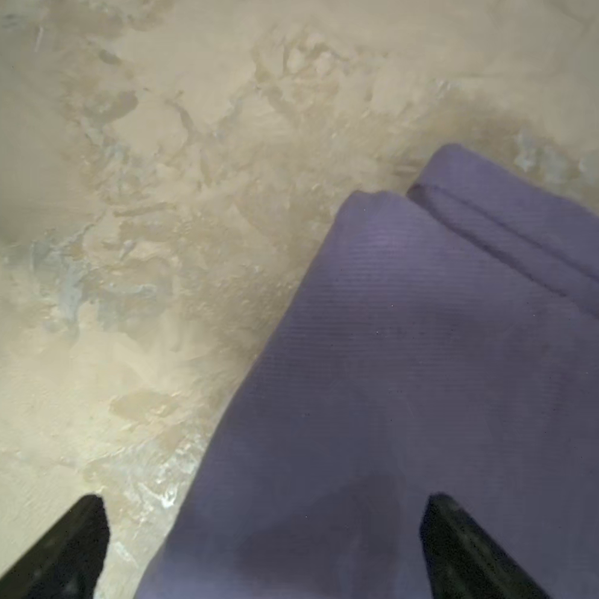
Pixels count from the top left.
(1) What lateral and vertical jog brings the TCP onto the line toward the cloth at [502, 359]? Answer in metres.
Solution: 0.072 to the right / 0.016 up
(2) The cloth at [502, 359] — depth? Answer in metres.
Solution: 0.124
